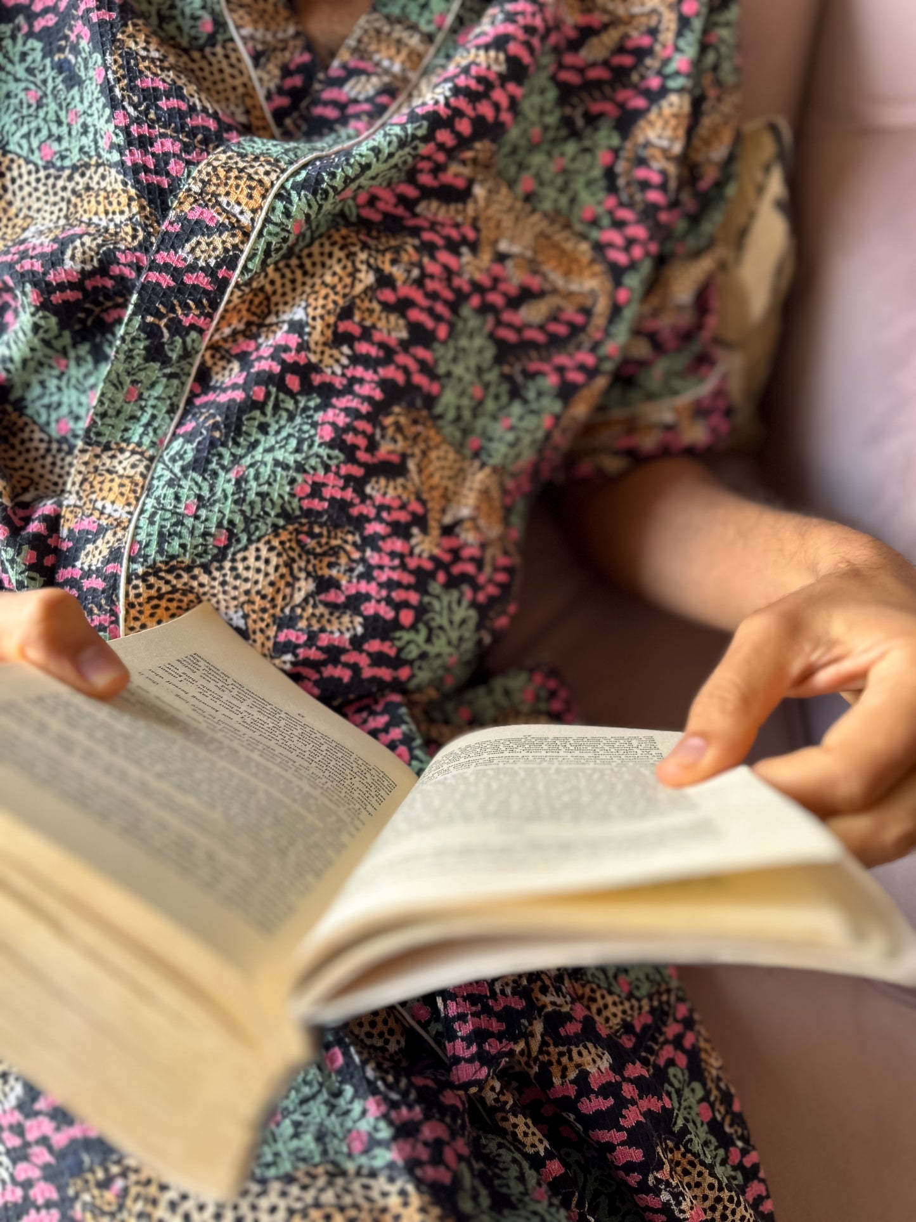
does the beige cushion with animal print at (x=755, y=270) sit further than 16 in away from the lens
yes
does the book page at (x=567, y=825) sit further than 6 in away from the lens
yes
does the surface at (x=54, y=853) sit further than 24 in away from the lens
no
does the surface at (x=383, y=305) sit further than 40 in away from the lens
no
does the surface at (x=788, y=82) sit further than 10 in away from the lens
yes
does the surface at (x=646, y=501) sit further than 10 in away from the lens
yes
